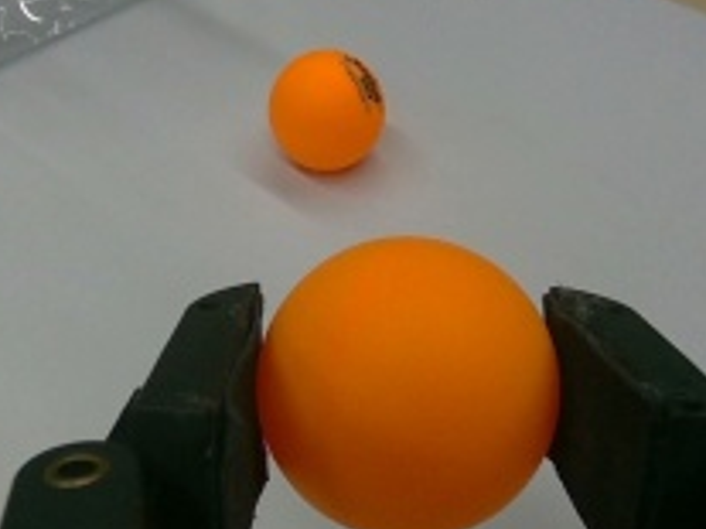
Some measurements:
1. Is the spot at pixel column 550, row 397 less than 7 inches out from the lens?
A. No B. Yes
B
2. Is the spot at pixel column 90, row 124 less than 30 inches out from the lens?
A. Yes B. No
A
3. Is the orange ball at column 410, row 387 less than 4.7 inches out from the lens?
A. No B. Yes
B
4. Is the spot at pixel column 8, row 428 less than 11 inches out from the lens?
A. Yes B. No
A
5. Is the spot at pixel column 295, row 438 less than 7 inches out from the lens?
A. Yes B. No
A
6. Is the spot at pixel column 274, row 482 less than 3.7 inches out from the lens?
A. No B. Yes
A
